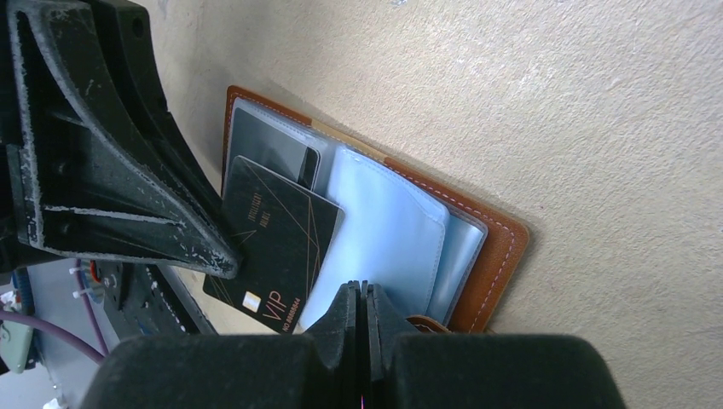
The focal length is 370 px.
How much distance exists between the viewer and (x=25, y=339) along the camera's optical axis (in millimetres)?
671

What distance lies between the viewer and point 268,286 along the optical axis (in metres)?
0.18

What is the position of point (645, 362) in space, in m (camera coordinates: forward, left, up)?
(0.101, -0.077, -0.042)

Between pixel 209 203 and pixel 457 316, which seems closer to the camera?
pixel 457 316

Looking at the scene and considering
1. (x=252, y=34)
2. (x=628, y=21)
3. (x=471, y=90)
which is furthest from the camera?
(x=252, y=34)

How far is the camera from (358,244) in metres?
0.15

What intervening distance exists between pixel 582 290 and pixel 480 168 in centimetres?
4.8

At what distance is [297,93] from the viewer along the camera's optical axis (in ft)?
0.56

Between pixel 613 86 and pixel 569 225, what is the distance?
0.129ft

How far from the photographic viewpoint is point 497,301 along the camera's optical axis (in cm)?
12.2

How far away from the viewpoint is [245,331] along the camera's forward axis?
0.784ft

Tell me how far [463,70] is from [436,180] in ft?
0.12

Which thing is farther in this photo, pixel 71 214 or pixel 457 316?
pixel 71 214

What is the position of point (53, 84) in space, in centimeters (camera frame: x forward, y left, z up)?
(13.1, 11.3, 4.5)

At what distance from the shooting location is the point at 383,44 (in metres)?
0.14

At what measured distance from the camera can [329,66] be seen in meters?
0.16

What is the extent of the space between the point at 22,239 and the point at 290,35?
143 millimetres

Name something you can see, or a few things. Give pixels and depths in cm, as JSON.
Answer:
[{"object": "reddish-brown leather card holder", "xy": [502, 245], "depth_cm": 11.9}, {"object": "pale blue plastic sleeve", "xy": [384, 239], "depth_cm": 14.3}]
